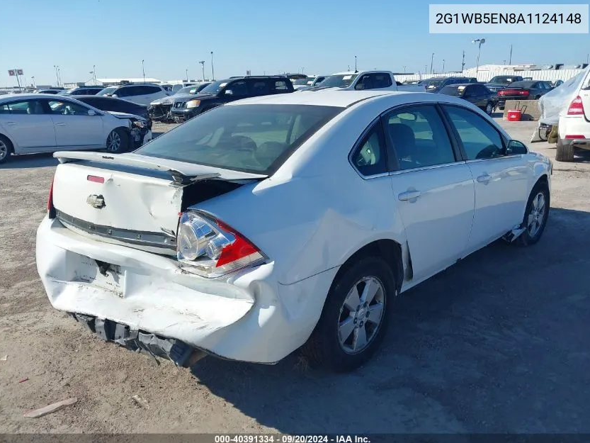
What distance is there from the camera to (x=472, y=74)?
235ft

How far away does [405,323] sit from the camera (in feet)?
12.6

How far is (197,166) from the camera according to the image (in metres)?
2.97

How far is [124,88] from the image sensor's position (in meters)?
23.3

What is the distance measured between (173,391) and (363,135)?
1.94 m

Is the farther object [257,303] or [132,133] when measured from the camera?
[132,133]

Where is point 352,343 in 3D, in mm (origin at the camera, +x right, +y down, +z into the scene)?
(354, 751, 3191)

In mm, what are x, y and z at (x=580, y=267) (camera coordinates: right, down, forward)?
(2689, 434, 4875)

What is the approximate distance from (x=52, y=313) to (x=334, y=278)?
8.10ft

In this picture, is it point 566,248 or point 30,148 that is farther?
point 30,148

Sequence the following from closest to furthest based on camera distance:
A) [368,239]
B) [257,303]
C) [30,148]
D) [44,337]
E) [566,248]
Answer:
[257,303] → [368,239] → [44,337] → [566,248] → [30,148]

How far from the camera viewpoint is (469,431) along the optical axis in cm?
268

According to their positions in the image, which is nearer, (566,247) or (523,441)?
(523,441)

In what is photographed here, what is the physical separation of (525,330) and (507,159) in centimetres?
169

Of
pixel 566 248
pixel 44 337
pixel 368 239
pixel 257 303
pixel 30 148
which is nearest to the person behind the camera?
pixel 257 303

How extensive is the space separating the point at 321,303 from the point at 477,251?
309 centimetres

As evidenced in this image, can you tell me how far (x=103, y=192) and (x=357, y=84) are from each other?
55.5ft

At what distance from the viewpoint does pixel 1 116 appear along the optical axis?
11743 mm

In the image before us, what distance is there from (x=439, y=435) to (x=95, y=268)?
2.07m

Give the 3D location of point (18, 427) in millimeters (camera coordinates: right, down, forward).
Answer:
(-1476, 1095, 2762)

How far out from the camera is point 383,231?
312 centimetres

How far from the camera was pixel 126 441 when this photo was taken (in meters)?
2.65

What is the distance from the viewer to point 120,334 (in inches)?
108
